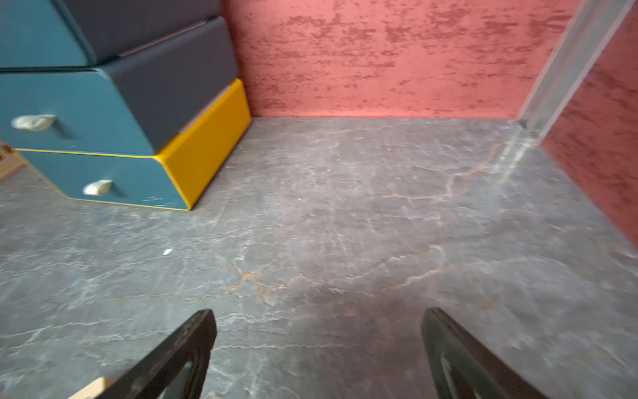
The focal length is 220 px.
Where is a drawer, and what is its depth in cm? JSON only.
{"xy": [87, 114], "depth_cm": 19.3}
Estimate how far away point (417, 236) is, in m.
0.23
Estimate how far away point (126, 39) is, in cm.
17.5
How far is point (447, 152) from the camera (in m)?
0.32
